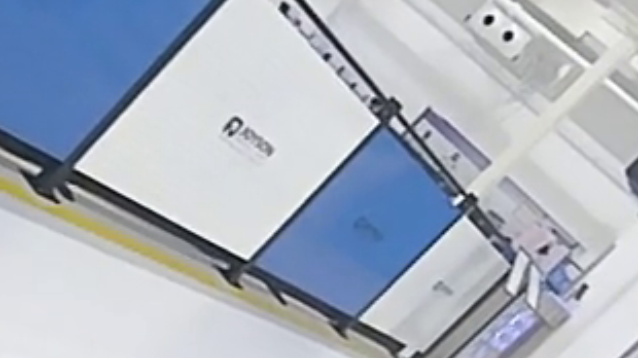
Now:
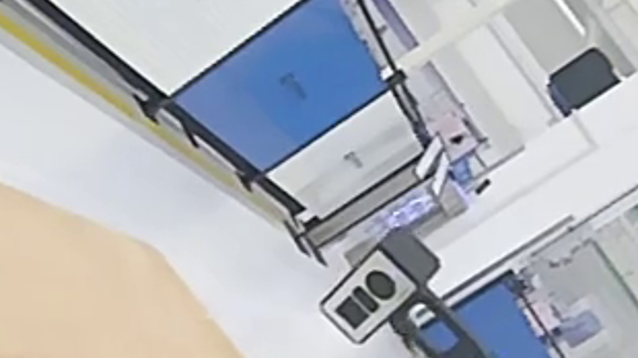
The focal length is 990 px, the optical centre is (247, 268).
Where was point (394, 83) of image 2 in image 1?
[467, 207]
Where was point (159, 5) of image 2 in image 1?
[223, 177]
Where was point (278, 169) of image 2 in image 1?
[370, 311]
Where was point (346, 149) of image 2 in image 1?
[434, 279]
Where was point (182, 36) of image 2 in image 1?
[250, 201]
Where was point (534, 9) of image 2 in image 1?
[599, 107]
